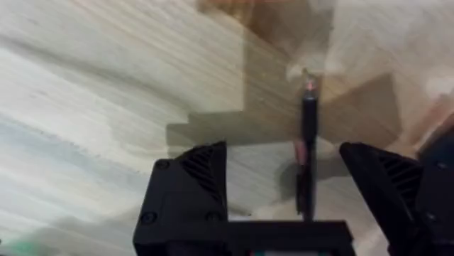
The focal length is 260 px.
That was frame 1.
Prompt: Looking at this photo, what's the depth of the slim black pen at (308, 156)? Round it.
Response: 0.22 m

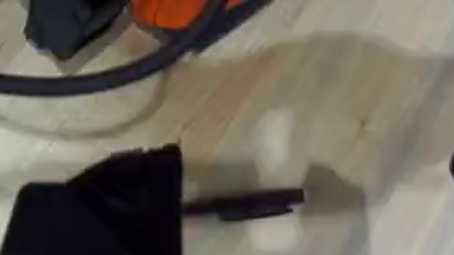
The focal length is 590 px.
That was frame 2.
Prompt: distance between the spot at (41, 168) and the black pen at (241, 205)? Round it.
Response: 0.12 m

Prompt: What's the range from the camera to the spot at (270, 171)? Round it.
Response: 0.38 m

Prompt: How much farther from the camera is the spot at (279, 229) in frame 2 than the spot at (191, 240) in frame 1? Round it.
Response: 0.28 m

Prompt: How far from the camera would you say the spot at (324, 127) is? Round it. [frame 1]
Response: 0.21 m

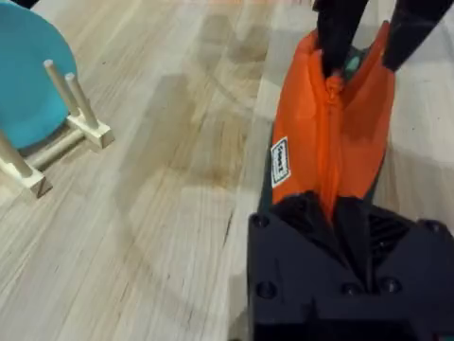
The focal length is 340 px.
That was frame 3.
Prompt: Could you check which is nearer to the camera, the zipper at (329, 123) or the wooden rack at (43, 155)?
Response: The zipper

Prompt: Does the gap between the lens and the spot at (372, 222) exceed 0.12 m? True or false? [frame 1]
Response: True

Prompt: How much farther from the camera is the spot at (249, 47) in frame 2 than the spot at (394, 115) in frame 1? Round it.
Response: 0.19 m

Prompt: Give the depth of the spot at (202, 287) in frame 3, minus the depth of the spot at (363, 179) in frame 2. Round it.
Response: -0.15 m

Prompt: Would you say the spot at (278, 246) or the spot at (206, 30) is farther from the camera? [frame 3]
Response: The spot at (206, 30)

